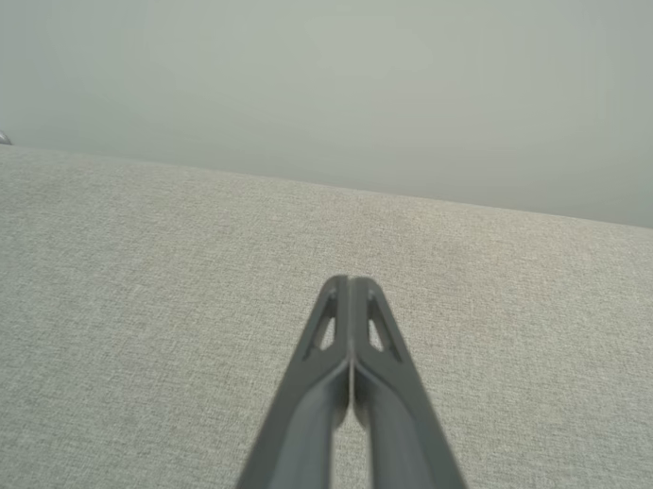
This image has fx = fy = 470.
Judging by eye, pixel (x=394, y=264) is 0.351 m from the camera.
Of the two, pixel (x=116, y=105) and pixel (x=472, y=92), the farther is pixel (x=116, y=105).
Pixel (x=98, y=127) appears at a camera distance of 0.744 m.
Measured in 3D, the distance from pixel (x=472, y=92) to pixel (x=213, y=457) is 0.524 m.
The depth of pixel (x=213, y=457) is 0.224 m.
The distance from the camera to pixel (x=433, y=325) comes out to 0.302 m.
